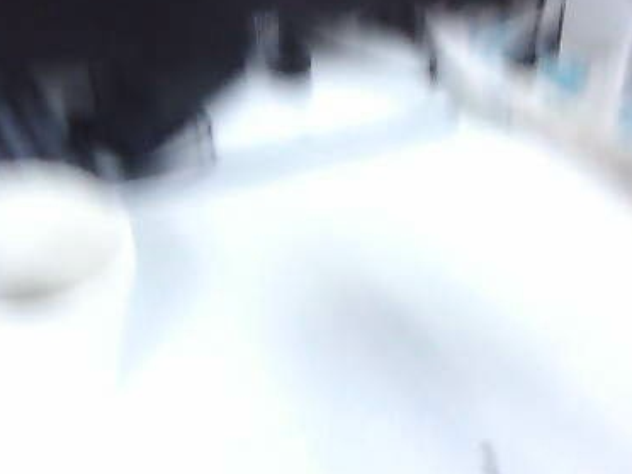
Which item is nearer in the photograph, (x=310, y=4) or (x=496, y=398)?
(x=496, y=398)

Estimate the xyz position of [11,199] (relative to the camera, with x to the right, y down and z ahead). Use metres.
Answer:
(-0.135, -0.016, 0.333)

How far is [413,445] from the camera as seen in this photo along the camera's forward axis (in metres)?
0.416

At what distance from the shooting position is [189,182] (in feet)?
1.720

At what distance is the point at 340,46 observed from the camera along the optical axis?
0.707 meters

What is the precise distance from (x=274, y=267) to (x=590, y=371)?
200mm

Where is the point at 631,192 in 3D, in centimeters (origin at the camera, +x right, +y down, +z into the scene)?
(28.5, -4.1, 72.1)

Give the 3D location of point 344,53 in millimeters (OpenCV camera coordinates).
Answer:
(25, -167, 698)

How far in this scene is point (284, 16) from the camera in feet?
1.713

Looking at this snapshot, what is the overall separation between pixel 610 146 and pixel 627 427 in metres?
0.349

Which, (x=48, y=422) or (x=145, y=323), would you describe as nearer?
(x=48, y=422)

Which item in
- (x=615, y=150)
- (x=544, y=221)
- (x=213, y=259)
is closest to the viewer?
(x=213, y=259)

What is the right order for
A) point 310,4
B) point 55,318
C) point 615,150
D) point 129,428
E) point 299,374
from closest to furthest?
1. point 55,318
2. point 129,428
3. point 299,374
4. point 310,4
5. point 615,150

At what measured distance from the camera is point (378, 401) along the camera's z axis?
432mm

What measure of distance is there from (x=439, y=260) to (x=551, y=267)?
7.9 centimetres

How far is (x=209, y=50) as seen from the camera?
1.661 ft

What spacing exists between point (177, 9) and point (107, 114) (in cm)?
9.2

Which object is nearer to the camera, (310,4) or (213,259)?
(213,259)

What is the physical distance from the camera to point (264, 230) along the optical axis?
0.514 metres

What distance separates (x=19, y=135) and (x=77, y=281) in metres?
0.174

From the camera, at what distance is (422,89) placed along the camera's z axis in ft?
2.221

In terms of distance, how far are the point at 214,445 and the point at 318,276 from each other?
14.0 cm

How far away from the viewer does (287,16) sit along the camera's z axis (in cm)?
52.4
